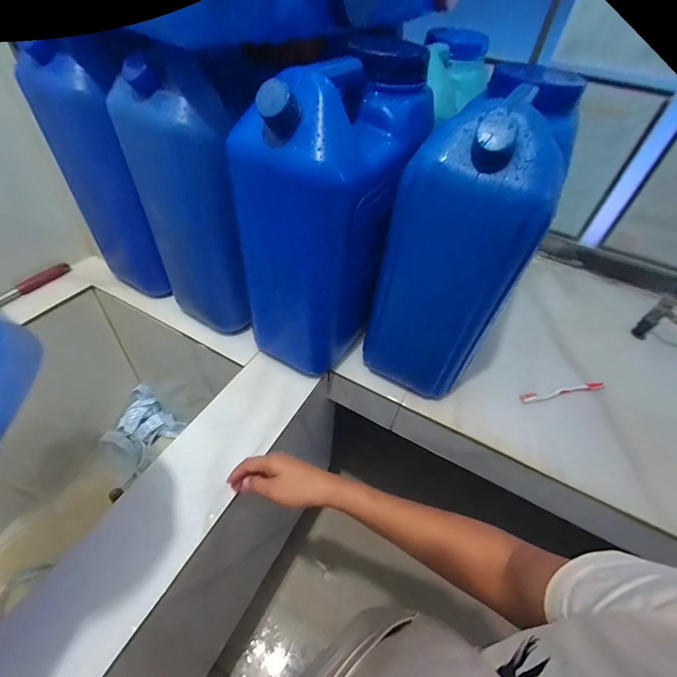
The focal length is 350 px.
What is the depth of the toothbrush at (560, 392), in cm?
64.6
